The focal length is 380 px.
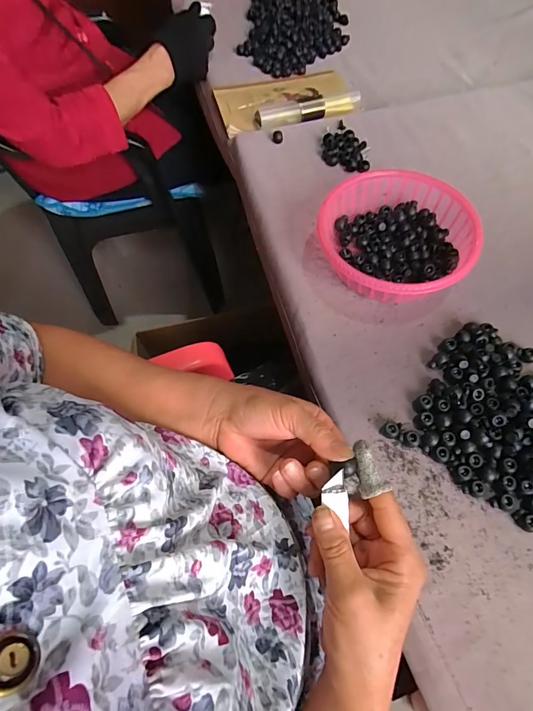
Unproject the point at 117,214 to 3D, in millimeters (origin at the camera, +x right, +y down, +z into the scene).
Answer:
(-312, -292, 861)

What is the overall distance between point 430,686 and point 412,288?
1.089ft

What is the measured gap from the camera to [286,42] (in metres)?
0.709

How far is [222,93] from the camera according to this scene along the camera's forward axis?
663 mm

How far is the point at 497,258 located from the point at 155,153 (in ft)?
2.064

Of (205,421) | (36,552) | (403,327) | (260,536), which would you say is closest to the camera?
(36,552)

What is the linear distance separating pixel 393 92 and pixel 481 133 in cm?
15.3

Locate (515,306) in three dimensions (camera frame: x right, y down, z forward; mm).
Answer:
(277, -52, 408)

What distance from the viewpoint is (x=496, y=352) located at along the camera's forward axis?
35.8 cm

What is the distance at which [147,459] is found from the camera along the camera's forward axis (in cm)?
20.6

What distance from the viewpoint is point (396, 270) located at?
42.4 cm

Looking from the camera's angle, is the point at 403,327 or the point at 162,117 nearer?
the point at 403,327

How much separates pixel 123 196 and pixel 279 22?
42.4cm

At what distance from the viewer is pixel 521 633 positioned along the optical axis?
0.261 metres

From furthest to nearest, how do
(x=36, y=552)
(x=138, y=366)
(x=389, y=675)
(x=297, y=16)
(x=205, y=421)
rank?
(x=297, y=16), (x=138, y=366), (x=205, y=421), (x=389, y=675), (x=36, y=552)

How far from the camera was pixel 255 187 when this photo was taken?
53.4cm

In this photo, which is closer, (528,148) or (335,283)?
(335,283)

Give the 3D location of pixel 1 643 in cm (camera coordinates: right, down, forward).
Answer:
(-9.9, 10.9, 13.8)

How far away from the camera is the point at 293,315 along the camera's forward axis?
427mm

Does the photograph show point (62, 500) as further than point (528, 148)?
No

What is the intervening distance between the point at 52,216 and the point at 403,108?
71.3 centimetres

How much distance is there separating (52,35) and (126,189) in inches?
8.84

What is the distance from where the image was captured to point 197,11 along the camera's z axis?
2.295ft
